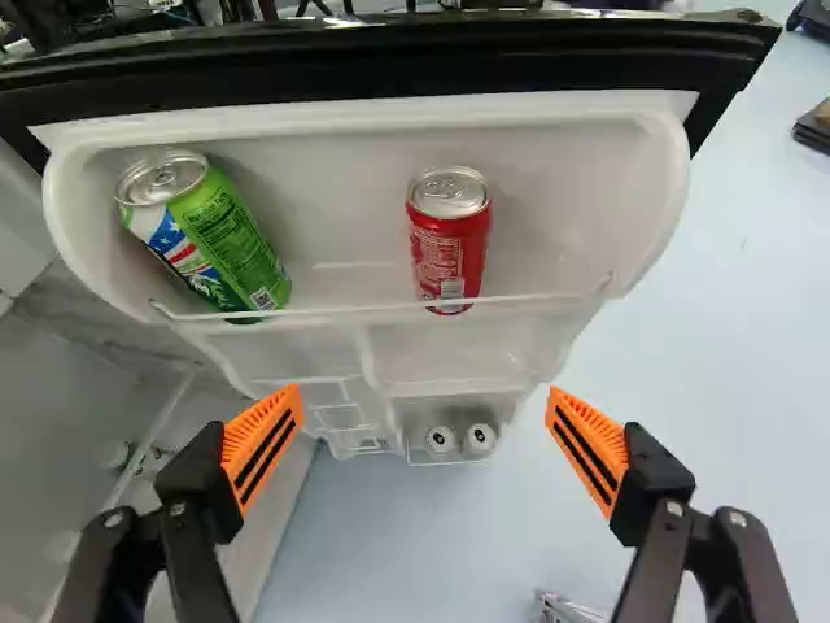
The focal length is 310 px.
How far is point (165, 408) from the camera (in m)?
0.457
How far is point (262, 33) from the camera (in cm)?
15.2
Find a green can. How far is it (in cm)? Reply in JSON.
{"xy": [202, 204], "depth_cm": 17.8}
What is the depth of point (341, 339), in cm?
29.8
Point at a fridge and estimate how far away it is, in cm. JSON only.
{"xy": [584, 110], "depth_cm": 17.9}
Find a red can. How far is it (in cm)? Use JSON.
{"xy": [448, 201], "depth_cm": 19.1}
